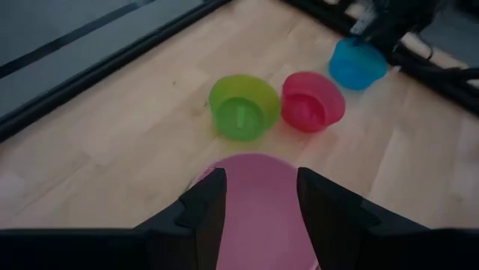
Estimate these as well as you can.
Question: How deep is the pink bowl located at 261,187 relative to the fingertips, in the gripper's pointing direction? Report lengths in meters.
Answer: Approx. 0.192m

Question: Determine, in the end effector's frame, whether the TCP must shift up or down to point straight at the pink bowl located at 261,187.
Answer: Down

